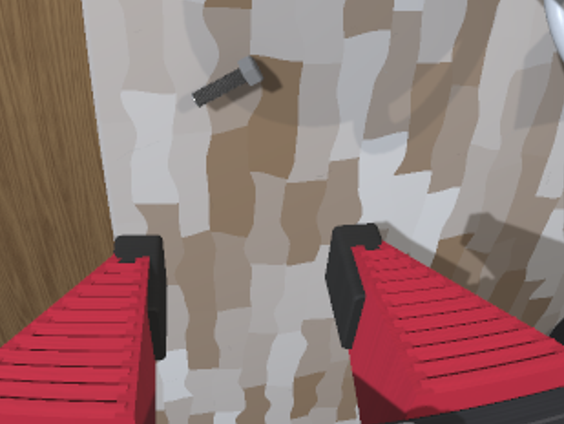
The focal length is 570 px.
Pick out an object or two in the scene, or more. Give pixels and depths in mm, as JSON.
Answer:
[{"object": "bolt", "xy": [229, 81], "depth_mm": 187}]

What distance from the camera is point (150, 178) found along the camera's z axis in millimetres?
216

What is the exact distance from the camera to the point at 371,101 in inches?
8.24

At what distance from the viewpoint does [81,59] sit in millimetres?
1018

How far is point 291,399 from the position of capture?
0.337 metres

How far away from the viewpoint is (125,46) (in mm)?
180

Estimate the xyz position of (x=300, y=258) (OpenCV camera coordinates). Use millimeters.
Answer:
(8, 21, 257)

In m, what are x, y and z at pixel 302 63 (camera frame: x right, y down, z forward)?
(0.007, -0.051, 0.194)

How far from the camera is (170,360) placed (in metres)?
0.295

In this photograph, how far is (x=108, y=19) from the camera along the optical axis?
0.172m

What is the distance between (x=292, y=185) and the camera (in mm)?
229
